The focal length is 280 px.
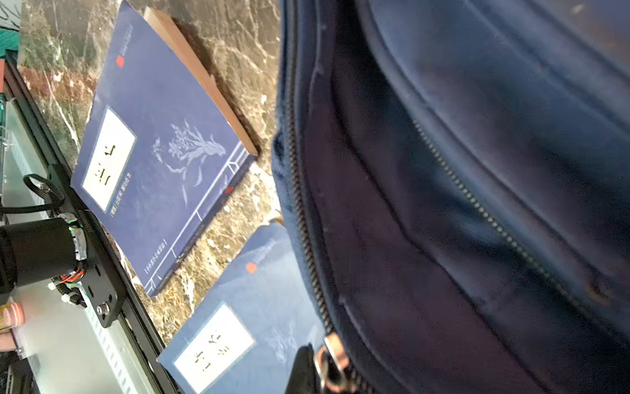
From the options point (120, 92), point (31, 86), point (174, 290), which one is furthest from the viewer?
point (31, 86)

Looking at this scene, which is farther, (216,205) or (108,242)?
(108,242)

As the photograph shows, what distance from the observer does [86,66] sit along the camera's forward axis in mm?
298

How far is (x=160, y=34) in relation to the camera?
18.9 centimetres

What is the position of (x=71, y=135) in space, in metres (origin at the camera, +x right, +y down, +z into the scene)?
(-0.288, -0.069, 0.339)

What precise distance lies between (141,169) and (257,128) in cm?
11.7

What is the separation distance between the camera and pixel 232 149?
182 millimetres

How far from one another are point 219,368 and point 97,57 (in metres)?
0.297

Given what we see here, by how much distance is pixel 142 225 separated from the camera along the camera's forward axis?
24.9 cm

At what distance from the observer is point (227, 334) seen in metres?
0.198

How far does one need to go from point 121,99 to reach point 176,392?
0.849 ft

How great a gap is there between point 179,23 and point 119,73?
56 mm

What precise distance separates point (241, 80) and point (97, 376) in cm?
43.0

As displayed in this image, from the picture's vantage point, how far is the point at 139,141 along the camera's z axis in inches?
8.82

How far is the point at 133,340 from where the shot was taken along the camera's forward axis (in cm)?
31.7

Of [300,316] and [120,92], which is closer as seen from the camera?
[300,316]

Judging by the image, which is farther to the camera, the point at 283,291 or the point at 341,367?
the point at 283,291

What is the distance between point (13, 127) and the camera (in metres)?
0.439

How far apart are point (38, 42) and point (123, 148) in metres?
0.268

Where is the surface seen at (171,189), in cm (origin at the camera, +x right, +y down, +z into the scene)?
(-11.1, -0.5, 22.0)

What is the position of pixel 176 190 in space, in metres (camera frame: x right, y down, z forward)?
(-0.106, -0.005, 0.218)

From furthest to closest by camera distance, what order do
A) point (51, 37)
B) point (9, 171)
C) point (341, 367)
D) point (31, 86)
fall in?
point (9, 171)
point (31, 86)
point (51, 37)
point (341, 367)

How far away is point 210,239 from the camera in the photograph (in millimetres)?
221
